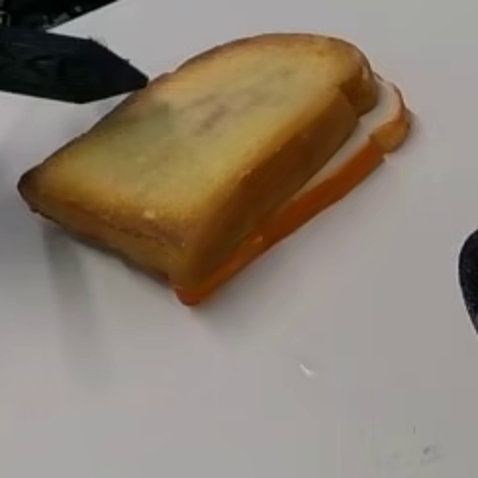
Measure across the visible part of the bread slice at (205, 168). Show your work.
True span ≈ 13.9 cm
Edge pixels: (102, 245), (361, 54)
Span in the image = √((361 − 102)² + (245 − 54)²) = 322 px
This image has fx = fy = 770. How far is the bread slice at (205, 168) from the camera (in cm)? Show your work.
Distance = focal length × true span / span in the image = 770 × 13.9 / 322 = 33.2 cm
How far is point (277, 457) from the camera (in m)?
0.213
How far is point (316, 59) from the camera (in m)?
0.348
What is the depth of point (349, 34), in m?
0.405
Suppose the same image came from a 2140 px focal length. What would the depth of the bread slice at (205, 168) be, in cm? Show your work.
Distance = focal length × true span / span in the image = 2140 × 13.9 / 322 = 92.4 cm
